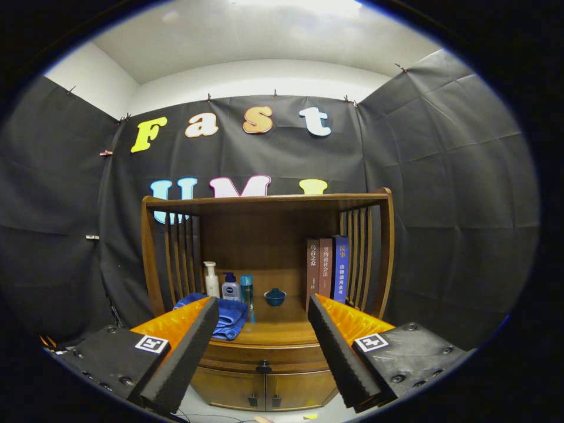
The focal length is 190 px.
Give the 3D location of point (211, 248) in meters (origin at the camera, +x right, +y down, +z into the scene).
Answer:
(-0.272, 0.162, 0.694)

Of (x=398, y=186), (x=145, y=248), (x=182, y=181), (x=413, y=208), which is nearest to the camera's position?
(x=145, y=248)

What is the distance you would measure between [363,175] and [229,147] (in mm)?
820

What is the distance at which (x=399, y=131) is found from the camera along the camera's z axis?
85.9 centimetres

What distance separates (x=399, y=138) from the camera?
2.847 ft

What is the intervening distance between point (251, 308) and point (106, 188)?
1.304 m

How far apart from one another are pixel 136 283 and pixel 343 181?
152.6 cm

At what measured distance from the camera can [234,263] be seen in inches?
27.08

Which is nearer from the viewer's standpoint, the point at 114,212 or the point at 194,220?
the point at 194,220

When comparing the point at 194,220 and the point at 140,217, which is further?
the point at 140,217

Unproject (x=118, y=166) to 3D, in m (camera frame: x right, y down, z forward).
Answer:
(-1.156, -0.396, 0.971)

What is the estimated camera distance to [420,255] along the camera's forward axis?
0.716 metres

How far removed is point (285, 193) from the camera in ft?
3.378

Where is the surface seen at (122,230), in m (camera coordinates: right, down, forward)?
(-1.041, 0.128, 0.938)

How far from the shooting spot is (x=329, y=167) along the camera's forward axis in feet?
3.492

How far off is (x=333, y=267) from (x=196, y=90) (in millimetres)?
1630

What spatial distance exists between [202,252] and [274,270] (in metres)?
0.288

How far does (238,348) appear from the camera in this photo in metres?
0.315

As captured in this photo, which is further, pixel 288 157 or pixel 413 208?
pixel 288 157

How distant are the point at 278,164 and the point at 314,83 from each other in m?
0.912

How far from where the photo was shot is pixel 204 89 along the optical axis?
1.114 metres

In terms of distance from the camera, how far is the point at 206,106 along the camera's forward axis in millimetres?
1075

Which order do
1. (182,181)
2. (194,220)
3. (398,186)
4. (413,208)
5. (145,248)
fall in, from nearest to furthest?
(145,248) < (194,220) < (413,208) < (398,186) < (182,181)
